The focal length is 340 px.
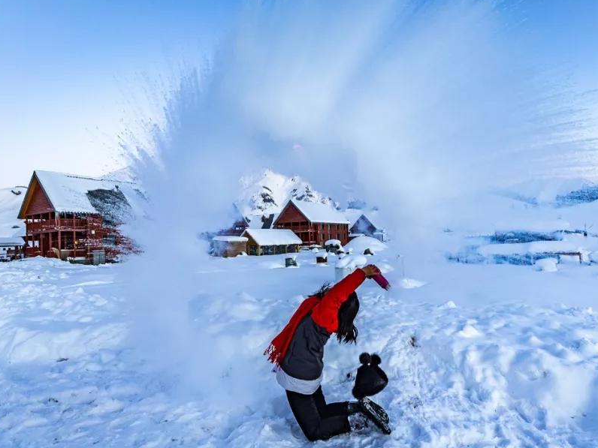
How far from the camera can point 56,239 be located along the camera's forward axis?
117 ft

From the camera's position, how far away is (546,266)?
38.5ft

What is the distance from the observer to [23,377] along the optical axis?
572 cm

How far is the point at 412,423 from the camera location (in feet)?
12.3

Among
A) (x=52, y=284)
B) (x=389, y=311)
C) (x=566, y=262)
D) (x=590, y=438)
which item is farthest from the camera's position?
(x=52, y=284)

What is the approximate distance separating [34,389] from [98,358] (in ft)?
3.91

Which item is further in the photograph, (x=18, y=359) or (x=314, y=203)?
(x=314, y=203)

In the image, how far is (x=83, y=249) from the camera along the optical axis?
34098 mm

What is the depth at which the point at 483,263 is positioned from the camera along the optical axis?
1472 centimetres

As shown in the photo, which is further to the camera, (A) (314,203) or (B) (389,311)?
(A) (314,203)

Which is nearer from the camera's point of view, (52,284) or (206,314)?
(206,314)

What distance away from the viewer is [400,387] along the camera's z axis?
4.55 m

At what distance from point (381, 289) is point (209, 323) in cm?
495

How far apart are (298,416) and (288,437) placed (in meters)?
0.31

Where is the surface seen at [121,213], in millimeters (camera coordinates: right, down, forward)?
(-3434, -194, 7067)

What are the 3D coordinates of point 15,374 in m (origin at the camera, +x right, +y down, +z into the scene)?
(-4.46, 2.40, 5.85)

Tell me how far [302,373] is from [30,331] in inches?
250

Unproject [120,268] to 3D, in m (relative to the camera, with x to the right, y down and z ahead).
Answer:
(-3.90, 1.00, 7.97)

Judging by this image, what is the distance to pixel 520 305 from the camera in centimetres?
701

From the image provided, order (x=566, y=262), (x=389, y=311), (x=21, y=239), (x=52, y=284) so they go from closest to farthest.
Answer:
(x=389, y=311)
(x=566, y=262)
(x=52, y=284)
(x=21, y=239)

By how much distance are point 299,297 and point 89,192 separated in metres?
32.9

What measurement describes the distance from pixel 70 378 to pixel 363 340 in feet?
15.1

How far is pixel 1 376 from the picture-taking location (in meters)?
5.72
